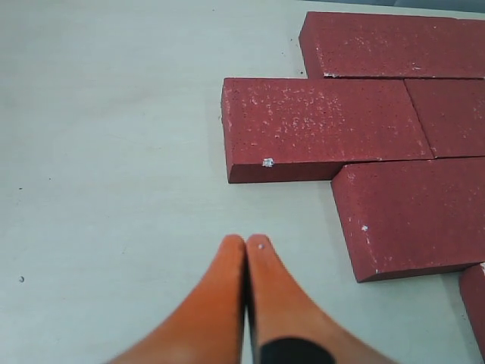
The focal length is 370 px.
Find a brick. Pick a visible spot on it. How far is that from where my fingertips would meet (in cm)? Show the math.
Where the fingertips would meet: pixel (246, 264), depth ≈ 12.0 cm
Brick: pixel (411, 215), depth ≈ 39.6 cm
Forward = object depth − fingertip depth = 39.6 − 12.0 = 27.6 cm
Right of the fingertips ≈ 17.8 cm
Down from the fingertips ≈ 2.2 cm
Straight-line distance = √(forward² + right² + down²) = √(27.6² + 17.8² + 2.2²) = 32.9 cm
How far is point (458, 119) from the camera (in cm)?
47.0
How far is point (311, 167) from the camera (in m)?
0.423
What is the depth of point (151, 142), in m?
0.451
